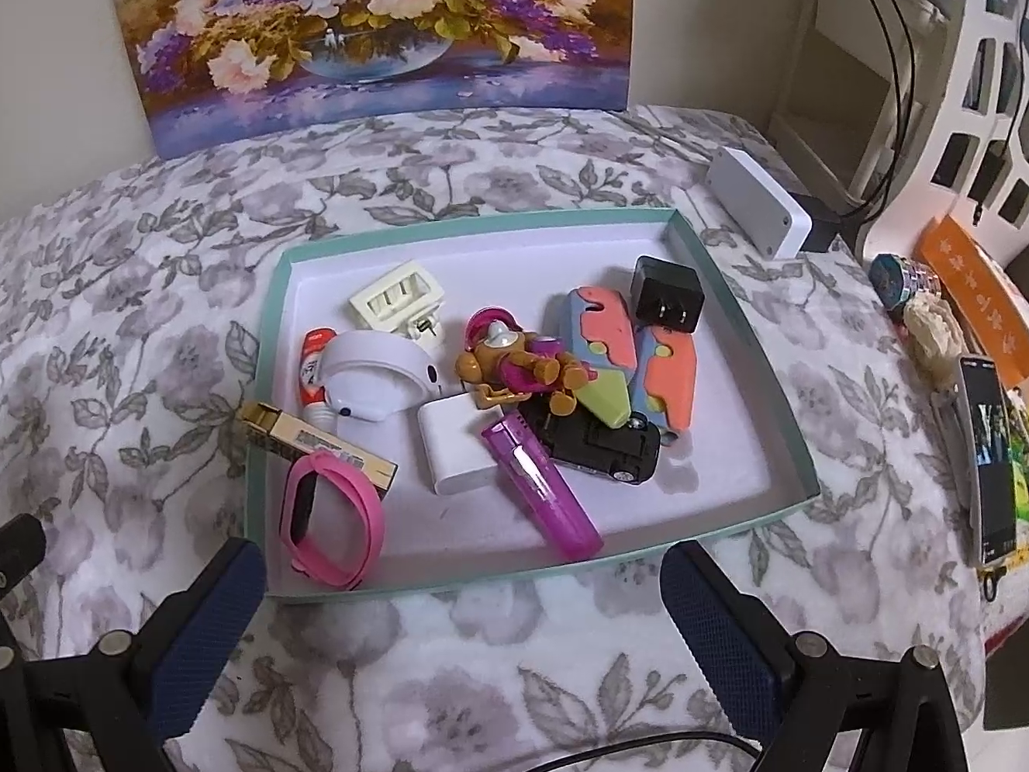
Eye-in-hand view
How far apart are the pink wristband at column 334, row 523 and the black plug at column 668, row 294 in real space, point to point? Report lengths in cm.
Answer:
22.3 centimetres
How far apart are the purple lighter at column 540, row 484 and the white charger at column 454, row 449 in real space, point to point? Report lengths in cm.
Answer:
4.4 centimetres
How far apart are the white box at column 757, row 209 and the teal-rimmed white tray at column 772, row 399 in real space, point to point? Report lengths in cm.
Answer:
19.1 centimetres
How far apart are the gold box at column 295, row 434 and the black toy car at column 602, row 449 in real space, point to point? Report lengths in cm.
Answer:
14.9 centimetres
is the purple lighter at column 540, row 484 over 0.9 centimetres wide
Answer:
yes
